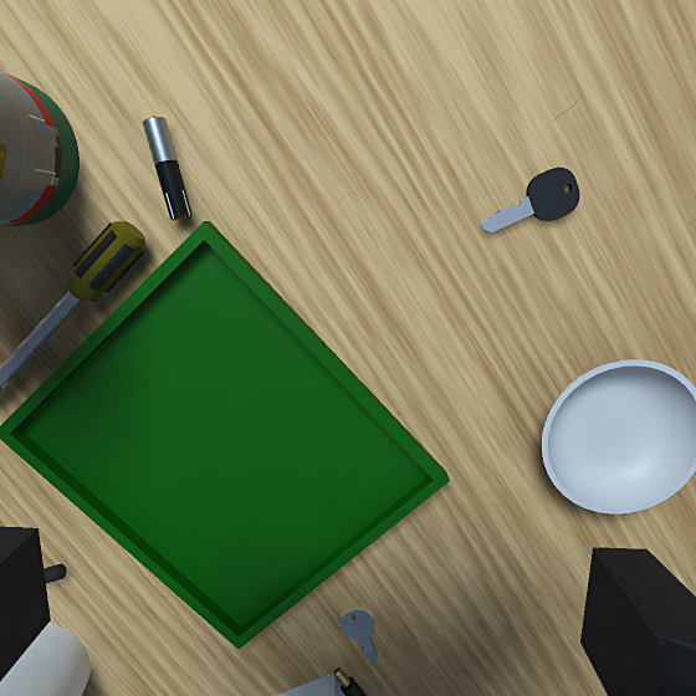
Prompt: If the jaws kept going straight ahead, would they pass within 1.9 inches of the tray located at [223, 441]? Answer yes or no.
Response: No.

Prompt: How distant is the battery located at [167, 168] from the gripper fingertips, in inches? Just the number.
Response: 7.8

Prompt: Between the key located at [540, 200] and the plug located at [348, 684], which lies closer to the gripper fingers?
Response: key

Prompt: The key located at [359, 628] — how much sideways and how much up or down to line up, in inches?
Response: right: 0.3, down: 6.1

